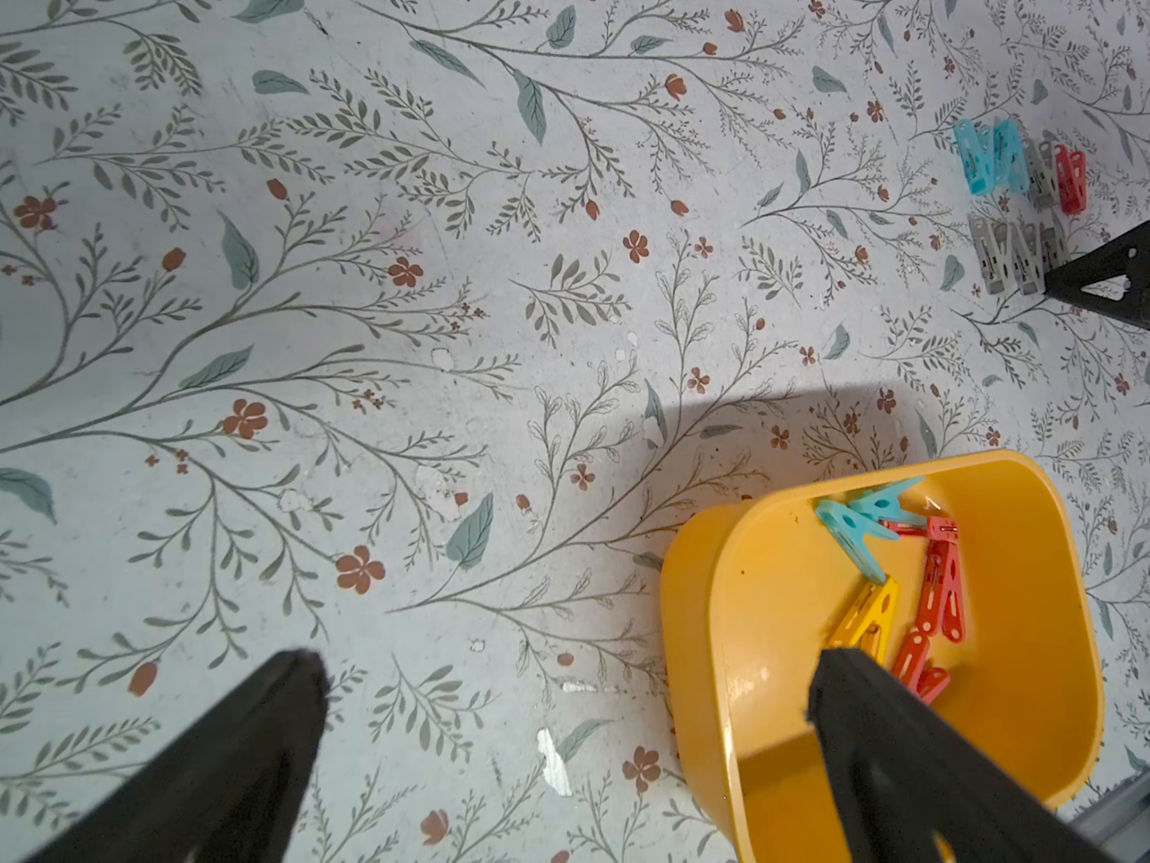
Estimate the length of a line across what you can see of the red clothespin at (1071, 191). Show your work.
Physical size ≈ 5.2 cm
Opposite edges: (1070, 151), (1072, 215)
Size in the image = √((1072 − 1070)² + (215 − 151)²) = 64 px
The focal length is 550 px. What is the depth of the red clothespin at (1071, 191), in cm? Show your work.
Depth = focal length × physical size ÷ size in the image = 550 × 5.2 ÷ 64 = 44.7 cm
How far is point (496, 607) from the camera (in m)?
0.253
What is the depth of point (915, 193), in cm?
39.9
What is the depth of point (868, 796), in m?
0.087
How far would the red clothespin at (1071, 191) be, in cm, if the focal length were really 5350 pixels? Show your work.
Depth = focal length × physical size ÷ size in the image = 5350 × 5.2 ÷ 64 = 434.7 cm
